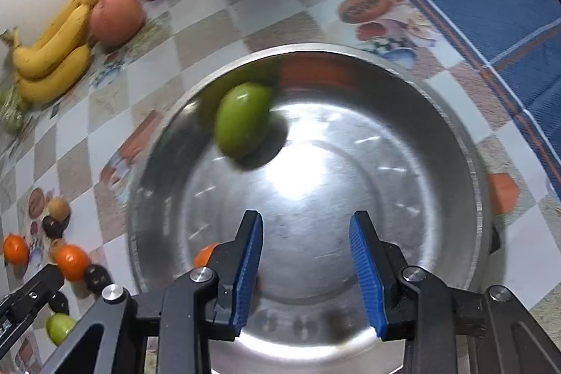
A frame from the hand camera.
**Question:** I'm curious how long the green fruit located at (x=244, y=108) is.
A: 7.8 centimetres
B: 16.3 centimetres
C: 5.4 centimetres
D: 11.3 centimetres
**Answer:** C

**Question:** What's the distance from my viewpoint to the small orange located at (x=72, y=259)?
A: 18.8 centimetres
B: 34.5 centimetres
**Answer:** A

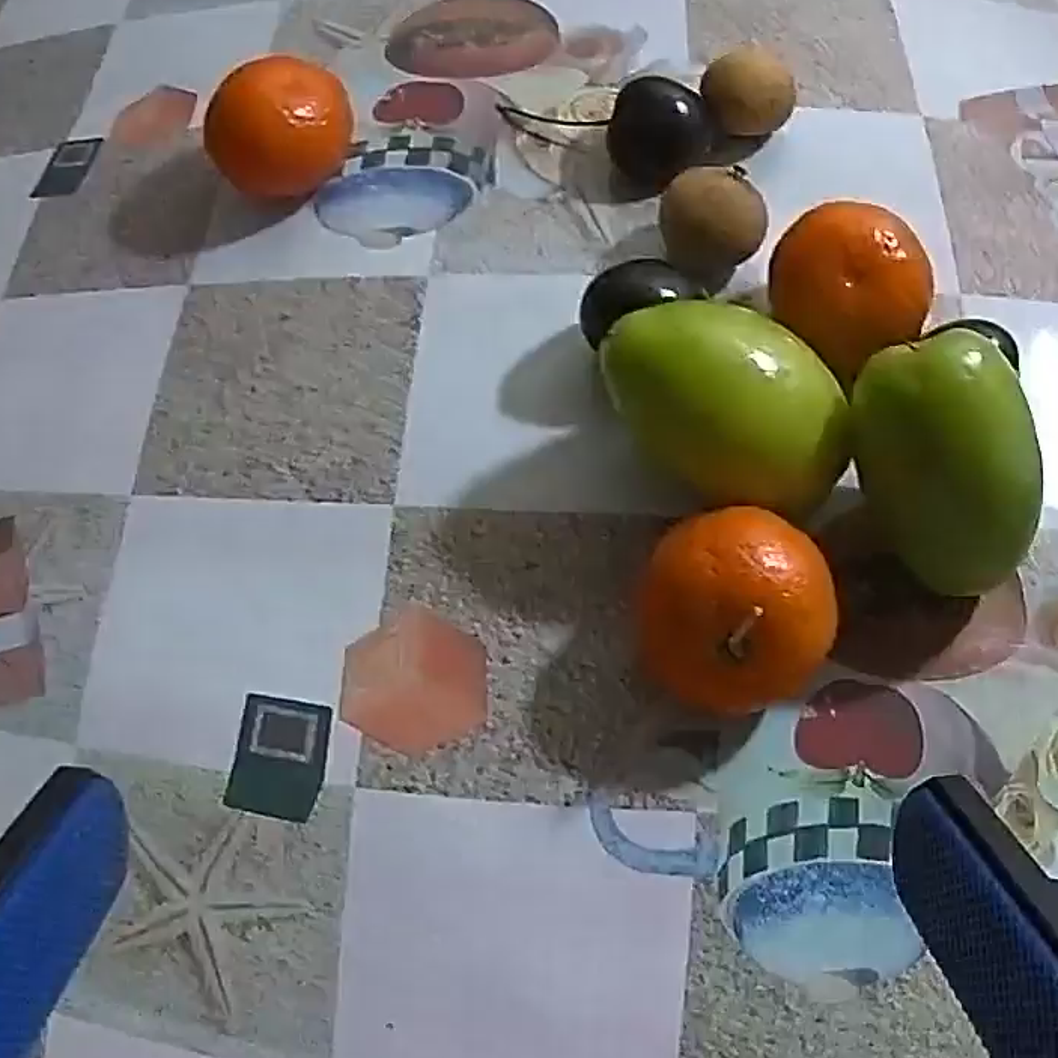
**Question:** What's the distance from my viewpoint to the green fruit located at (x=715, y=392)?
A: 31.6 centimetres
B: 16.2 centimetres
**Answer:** B

